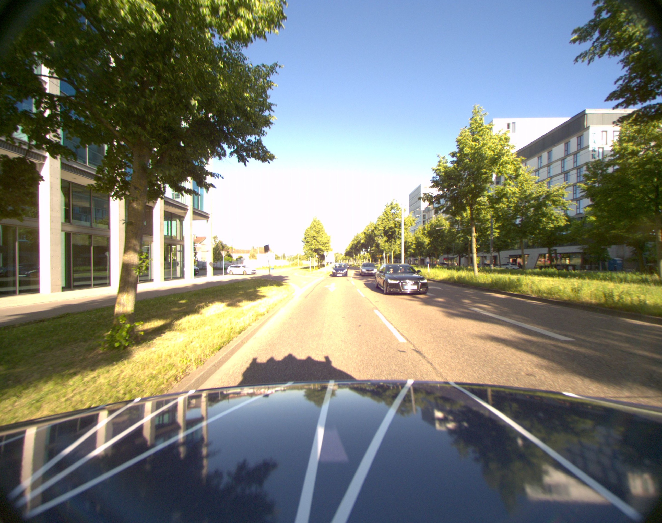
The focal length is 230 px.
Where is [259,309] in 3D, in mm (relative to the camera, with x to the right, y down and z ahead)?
(-2374, 1489, 7555)

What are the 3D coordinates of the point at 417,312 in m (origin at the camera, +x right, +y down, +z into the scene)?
(2.84, 1.61, 7.73)

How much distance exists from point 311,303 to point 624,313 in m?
9.15

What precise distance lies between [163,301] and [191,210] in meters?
17.2

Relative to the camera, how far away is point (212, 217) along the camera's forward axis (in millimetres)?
27810

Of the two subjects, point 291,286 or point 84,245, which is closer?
point 291,286

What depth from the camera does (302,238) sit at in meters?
42.8

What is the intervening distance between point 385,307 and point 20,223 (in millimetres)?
9294

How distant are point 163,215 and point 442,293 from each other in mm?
22270

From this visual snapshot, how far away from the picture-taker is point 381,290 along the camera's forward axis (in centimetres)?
1191

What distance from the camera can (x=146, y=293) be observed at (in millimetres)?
13287

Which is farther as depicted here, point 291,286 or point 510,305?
point 291,286

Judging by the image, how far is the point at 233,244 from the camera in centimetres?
6879

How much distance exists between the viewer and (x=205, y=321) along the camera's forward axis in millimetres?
6487

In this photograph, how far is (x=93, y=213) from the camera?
1595 cm

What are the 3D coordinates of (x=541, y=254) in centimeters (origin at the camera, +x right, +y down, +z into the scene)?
(4511, -212, 5011)

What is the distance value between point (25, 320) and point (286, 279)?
1672 cm

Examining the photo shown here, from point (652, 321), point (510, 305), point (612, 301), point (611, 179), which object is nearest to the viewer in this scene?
point (652, 321)

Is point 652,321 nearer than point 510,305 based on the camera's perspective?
Yes

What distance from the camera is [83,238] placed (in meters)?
16.6

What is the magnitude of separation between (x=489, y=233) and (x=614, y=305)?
2969cm

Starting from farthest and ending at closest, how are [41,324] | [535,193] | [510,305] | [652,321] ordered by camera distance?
[535,193] → [510,305] → [41,324] → [652,321]

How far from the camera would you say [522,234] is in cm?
2379
